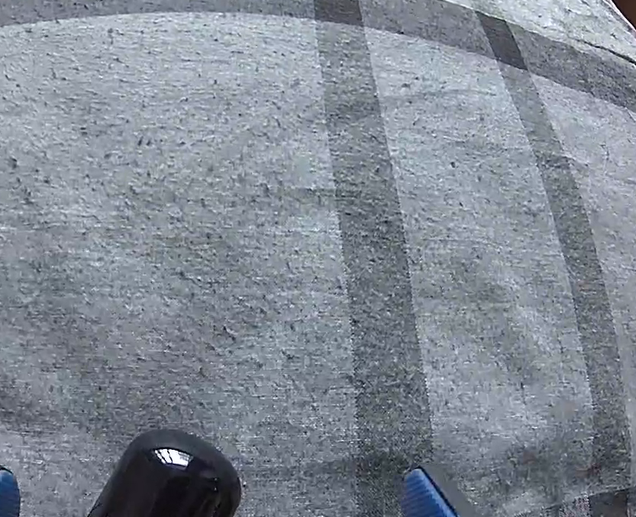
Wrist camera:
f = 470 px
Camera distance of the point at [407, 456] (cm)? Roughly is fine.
Roughly 15 cm
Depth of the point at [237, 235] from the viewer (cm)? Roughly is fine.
Roughly 17 cm
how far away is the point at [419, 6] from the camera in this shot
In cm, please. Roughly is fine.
Roughly 27 cm
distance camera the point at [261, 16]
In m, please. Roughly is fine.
Roughly 0.23 m
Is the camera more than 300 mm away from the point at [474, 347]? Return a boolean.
False
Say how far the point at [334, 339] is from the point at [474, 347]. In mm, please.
Roughly 58 mm
